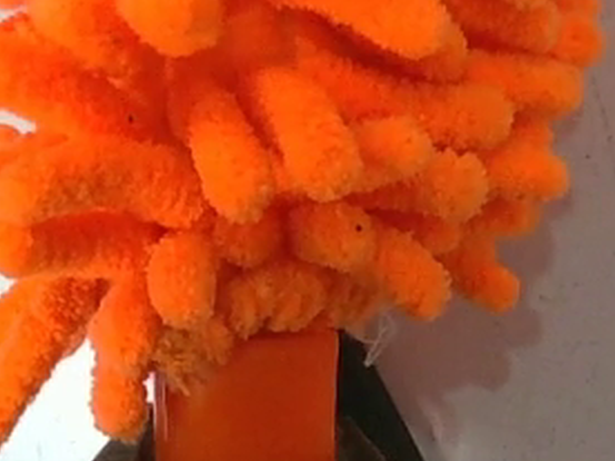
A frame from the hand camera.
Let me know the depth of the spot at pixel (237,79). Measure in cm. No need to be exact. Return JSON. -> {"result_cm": 11}
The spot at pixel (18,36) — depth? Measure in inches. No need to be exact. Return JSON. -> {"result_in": 4}
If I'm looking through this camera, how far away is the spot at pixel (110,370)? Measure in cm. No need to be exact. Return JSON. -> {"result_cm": 11}
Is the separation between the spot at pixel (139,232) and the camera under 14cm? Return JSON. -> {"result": true}
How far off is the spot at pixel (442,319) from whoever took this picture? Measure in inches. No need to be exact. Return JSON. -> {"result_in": 6}
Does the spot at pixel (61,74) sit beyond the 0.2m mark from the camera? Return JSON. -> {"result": false}
